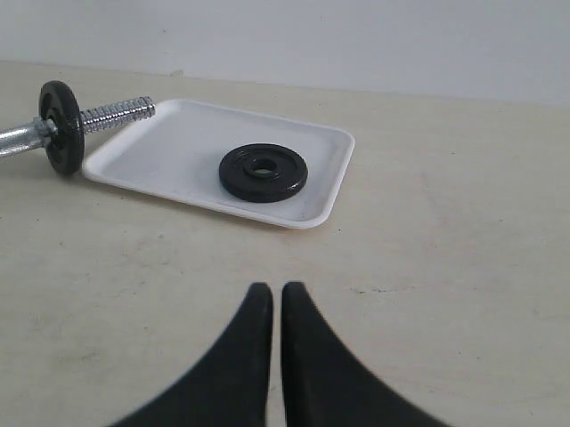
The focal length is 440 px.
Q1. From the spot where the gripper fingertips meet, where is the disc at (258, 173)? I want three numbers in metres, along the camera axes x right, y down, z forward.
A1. [-0.026, -0.054, 0.344]

